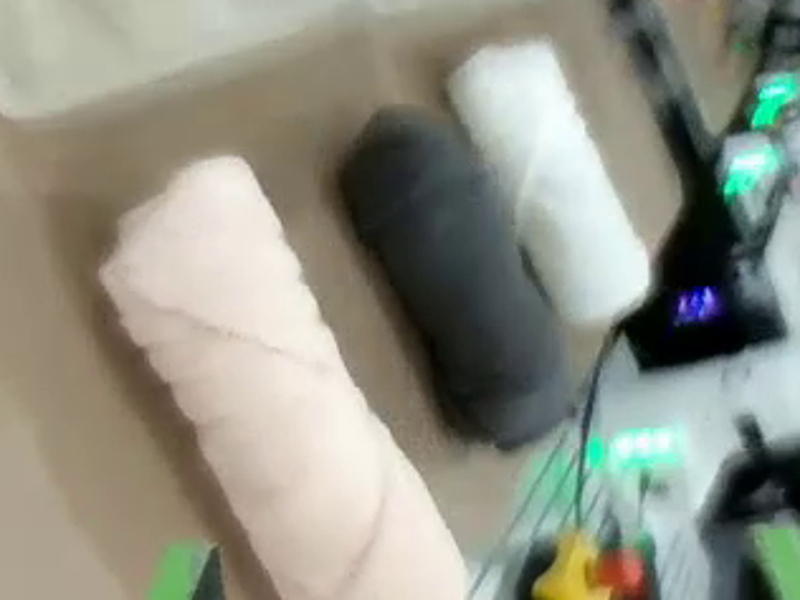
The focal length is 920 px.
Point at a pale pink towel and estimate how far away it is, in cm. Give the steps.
Pixel: (332, 502)
Edges: (206, 458), (350, 379)
Size in the image = √((350 − 206)² + (458 − 379)²) = 164 px
Physical size ≈ 6.7 cm
Distance = focal length × physical size ÷ size in the image = 920 × 6.7 ÷ 164 = 37.6 cm
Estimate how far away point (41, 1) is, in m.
0.305
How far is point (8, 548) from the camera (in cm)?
28.7
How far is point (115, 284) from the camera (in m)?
0.334
